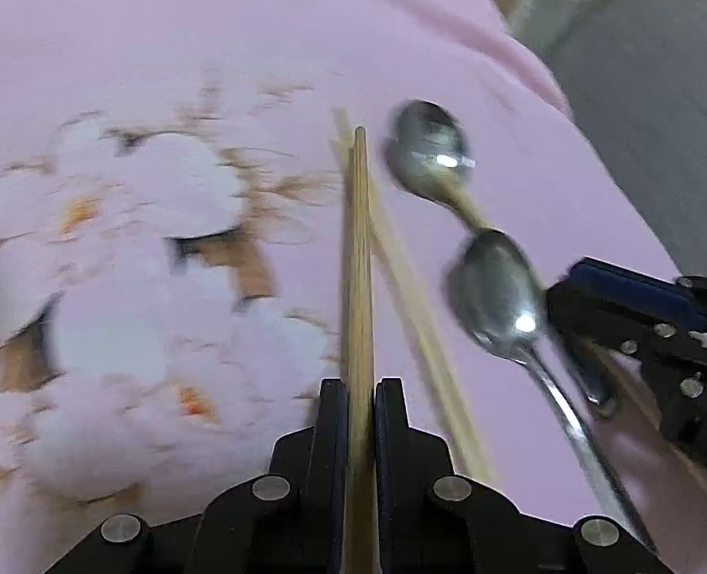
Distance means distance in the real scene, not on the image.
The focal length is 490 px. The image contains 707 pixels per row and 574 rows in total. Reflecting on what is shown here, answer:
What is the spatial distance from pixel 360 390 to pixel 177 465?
0.178 ft

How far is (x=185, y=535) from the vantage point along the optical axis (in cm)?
6.8

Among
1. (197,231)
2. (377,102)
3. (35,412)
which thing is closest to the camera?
(35,412)

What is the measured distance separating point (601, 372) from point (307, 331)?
0.370 feet

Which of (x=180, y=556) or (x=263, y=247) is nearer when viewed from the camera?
(x=180, y=556)

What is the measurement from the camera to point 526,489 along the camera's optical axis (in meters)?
0.14

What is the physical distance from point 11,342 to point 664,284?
218 millimetres

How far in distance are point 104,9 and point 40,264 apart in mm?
165

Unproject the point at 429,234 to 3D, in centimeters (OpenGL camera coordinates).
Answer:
(3.0, 2.0, -18.6)

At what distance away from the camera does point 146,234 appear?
142 millimetres

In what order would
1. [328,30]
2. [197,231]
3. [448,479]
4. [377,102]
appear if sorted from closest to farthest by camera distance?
[448,479] → [197,231] → [377,102] → [328,30]

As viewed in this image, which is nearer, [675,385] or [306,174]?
[675,385]

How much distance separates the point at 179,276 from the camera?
0.454 feet

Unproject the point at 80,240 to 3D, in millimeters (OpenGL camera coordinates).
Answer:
(-85, 14, -133)

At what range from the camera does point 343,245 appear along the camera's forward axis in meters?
0.17

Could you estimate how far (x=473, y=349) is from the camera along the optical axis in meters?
0.16

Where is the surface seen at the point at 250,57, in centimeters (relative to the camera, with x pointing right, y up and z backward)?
(-5.1, 11.2, -21.4)

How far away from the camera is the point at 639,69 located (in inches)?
26.63

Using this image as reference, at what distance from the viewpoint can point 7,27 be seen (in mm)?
174

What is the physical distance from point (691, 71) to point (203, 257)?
31.80 inches

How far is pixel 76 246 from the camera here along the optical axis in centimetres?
13.1

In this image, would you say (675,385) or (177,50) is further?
(177,50)

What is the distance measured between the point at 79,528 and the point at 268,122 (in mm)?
165
